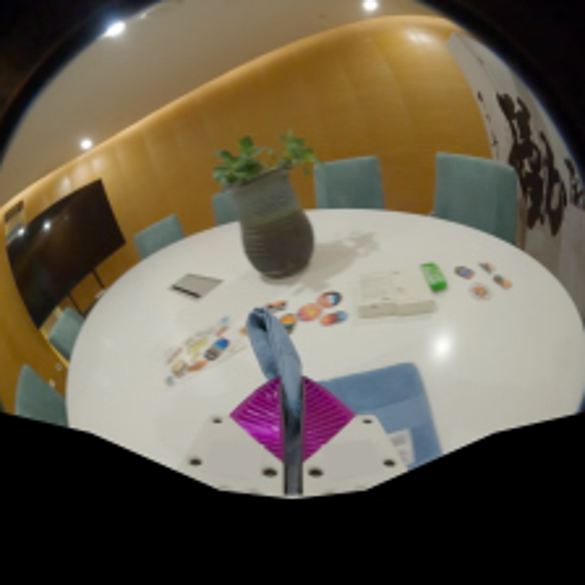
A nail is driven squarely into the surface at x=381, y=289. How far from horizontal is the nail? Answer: About 89°.
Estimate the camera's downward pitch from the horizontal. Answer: About 32°.
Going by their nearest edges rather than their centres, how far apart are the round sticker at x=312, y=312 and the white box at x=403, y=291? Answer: About 3.4 inches.
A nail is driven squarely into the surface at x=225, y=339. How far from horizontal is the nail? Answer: About 89°.
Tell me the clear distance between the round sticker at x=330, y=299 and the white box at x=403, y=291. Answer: About 1.9 inches.
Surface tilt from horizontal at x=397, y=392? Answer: About 2°.
